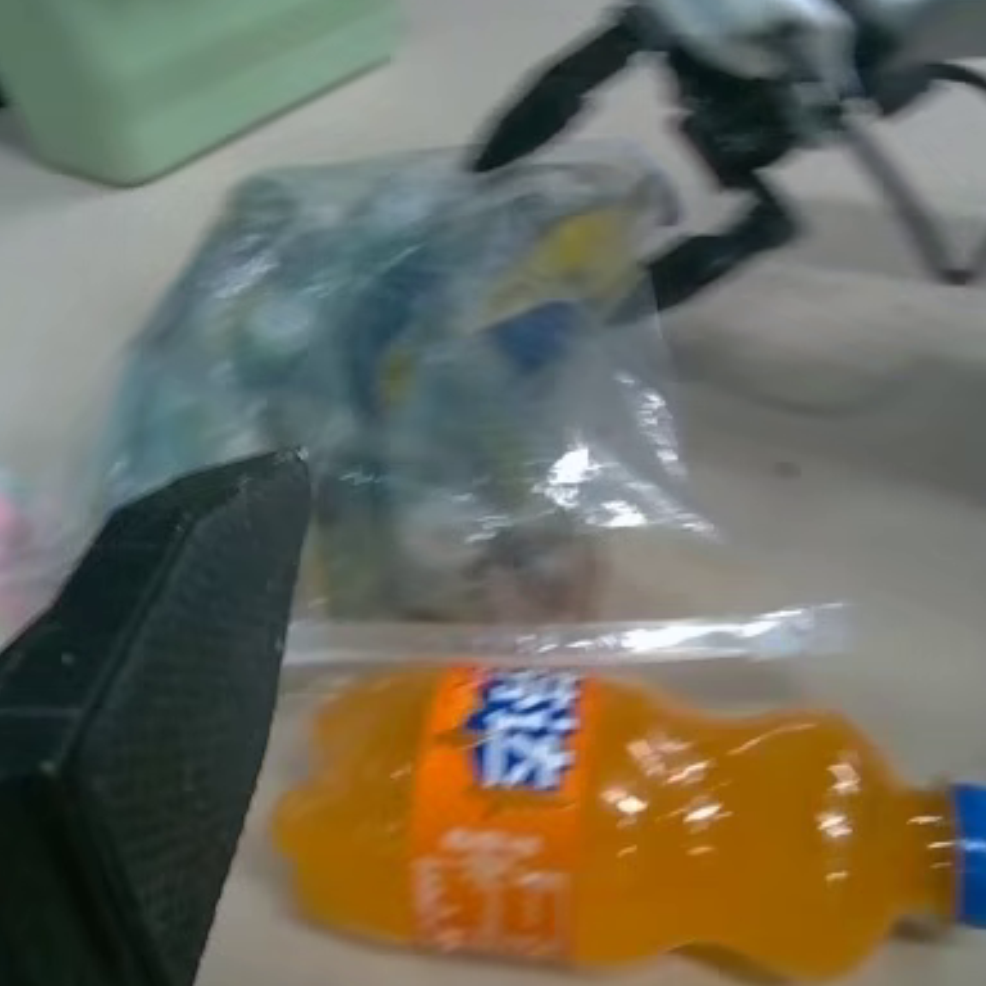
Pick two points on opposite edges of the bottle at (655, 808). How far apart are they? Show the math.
Real size ≈ 5.1 cm
Edges: (638, 960), (667, 702)
Apparent size = √((667 − 638)² + (960 − 702)²) = 260 px
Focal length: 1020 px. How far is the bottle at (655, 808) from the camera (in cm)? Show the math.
Distance from the camera = focal length × real size / apparent size = 1020 × 5.1 / 260 = 20.0 cm
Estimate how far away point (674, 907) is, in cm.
19.6
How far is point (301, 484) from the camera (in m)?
0.099
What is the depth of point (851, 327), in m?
0.397
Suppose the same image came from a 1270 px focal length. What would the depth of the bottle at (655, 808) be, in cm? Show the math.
Distance from the camera = focal length × real size / apparent size = 1270 × 5.1 / 260 = 24.9 cm
